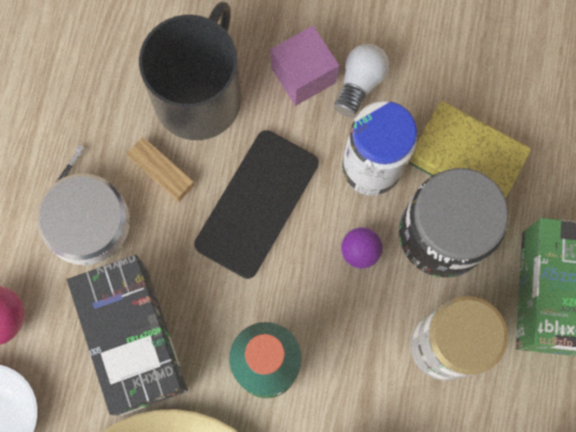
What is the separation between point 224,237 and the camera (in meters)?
0.908

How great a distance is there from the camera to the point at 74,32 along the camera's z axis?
96.0cm

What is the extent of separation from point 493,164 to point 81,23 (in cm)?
44.4

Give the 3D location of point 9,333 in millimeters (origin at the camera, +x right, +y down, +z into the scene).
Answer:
(-256, 108, 854)

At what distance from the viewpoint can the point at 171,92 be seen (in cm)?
94.3

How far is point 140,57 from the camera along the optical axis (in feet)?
2.777

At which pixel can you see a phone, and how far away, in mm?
(256,204), 915 mm

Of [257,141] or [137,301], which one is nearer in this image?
[137,301]

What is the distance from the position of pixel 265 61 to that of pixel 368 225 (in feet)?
0.658

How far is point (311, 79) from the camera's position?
901 mm

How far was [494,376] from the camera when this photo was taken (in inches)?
35.05

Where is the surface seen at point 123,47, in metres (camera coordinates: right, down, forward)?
(-0.169, -0.174, 0.957)

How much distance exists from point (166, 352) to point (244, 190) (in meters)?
0.187

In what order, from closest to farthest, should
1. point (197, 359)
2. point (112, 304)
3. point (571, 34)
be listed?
point (112, 304)
point (197, 359)
point (571, 34)

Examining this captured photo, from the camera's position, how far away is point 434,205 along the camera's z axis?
0.822m

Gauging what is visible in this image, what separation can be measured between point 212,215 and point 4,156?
220mm

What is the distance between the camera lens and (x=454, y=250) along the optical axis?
81.4 centimetres

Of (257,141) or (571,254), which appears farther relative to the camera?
(257,141)
